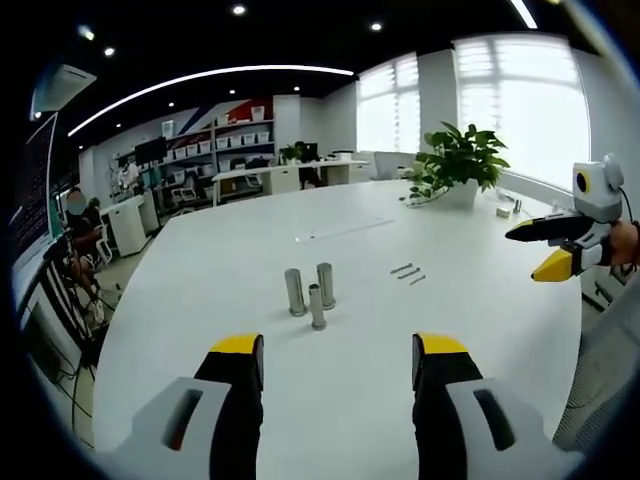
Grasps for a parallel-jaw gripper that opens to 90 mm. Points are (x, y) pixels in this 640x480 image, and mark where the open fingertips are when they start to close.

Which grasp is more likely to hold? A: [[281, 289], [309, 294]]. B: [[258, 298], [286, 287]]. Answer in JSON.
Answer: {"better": "A", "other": "finger_hits_object"}

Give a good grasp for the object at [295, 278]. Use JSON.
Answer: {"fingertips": [[281, 298], [308, 286]]}

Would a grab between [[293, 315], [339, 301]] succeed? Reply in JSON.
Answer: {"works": true}

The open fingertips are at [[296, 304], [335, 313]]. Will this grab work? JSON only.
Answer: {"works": true}

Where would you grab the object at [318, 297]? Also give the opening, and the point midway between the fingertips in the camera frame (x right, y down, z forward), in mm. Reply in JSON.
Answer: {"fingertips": [[298, 320], [333, 295]], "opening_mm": 58, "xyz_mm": [-19, 76, 241]}

